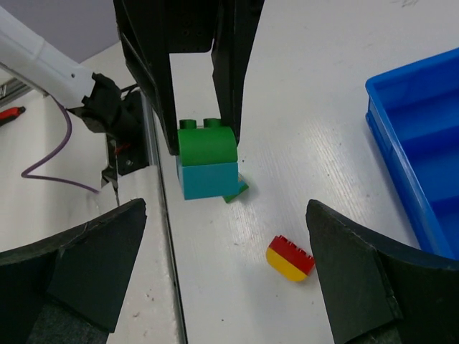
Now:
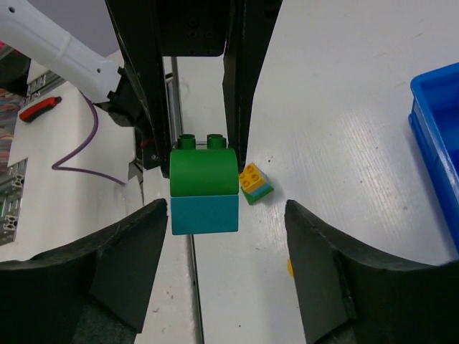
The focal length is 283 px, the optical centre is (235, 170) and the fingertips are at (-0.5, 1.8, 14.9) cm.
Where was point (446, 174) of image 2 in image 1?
[399, 161]
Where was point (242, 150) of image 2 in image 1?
[236, 127]
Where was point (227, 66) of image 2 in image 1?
[218, 58]
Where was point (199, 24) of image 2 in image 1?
[191, 24]
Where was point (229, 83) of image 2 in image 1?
[222, 72]
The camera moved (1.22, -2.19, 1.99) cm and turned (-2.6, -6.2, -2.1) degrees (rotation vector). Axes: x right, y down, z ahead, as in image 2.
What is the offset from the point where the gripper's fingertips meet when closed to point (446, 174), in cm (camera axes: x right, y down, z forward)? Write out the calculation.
Same point in image 1: (399, 161)
Lens distortion: small
Corrected for the turn = (399, 161) rotated by (2.6, 6.2, 2.1) degrees = (444, 154)
Disparity in y = 154 − 174 = -20 px
Pixels from centre = 154 − 170 = -16 px
Depth = (focal length × move down − pixels from centre × move ahead) / disparity = (283 × (-2.19) − (-16) × 1.99) / (-20) = (-619.77 − (-31.84)) / (-20) = -587.93 / (-20) = 29.4 cm
Right of the camera ≈ 22.3 cm
Down from the camera ≈ 0.4 cm
Offset = (right, down, depth) − fingertips = (22.3, 0.4, 29.4) − (-0.5, 1.8, 14.9) = (22.8, -1.4, 14.5) cm
Between the fingers? no
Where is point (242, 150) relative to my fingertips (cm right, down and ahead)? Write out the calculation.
Same point in image 1: (236, 127)
Lens distortion: small
Corrected for the turn = (236, 127) rotated by (2.6, 6.2, 2.1) degrees = (269, 114)
Disparity in y = 114 − 150 = -36 px
Pixels from centre = 114 − 170 = -56 px
Depth = (focal length × move down − pixels from centre × move ahead) / disparity = (283 × (-2.19) − (-56) × 1.99) / (-36) = (-619.77 − (-111.44)) / (-36) = -508.33 / (-36) = 14.1 cm
Right of the camera = (x − centre x) × depth / focal length = (242 − 235) × 14.1 / 283 = 0.3 cm
Down from the camera = (y − centre y) × depth / focal length = (150 − 170) × 14.1 / 283 = -1.0 cm
Offset = (right, down, depth) − fingertips = (0.3, -1.0, 14.1) − (-0.5, 1.8, 14.9) = (0.8, -2.8, -0.8) cm
Between the fingers? no
